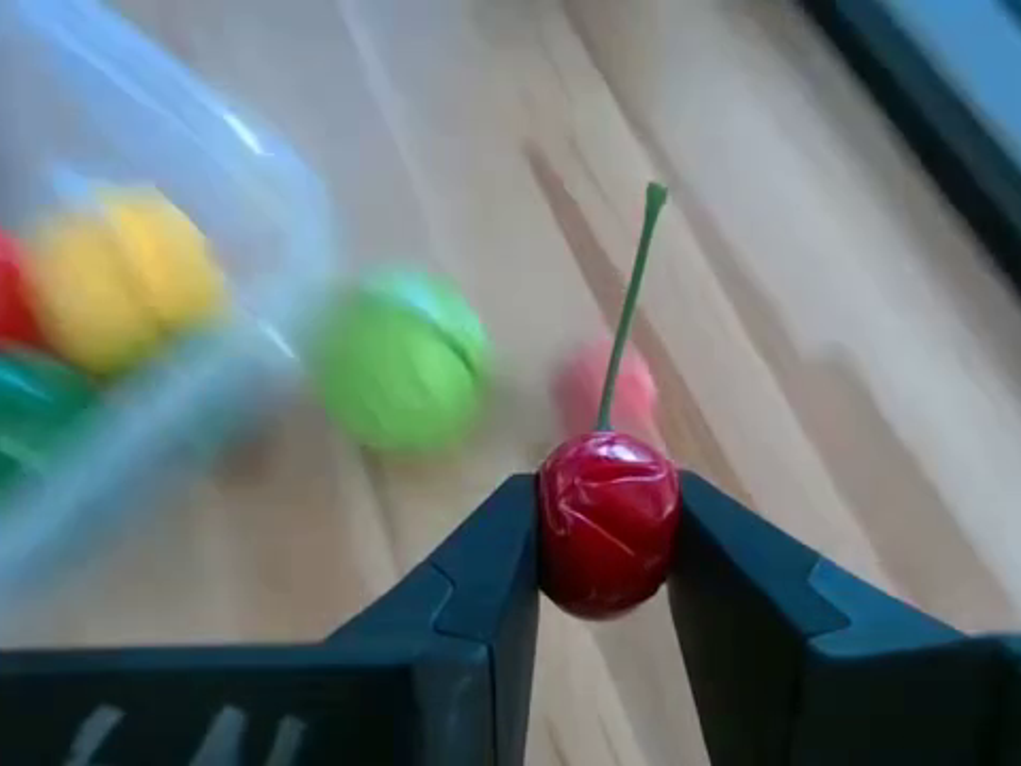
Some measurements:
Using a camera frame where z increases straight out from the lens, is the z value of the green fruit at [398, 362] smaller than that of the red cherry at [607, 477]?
No
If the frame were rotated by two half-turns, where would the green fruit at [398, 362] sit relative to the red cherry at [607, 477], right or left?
Left
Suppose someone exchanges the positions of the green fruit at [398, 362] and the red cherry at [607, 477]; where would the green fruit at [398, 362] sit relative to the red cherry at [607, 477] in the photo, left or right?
Right
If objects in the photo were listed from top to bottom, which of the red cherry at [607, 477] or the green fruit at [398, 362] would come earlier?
The green fruit
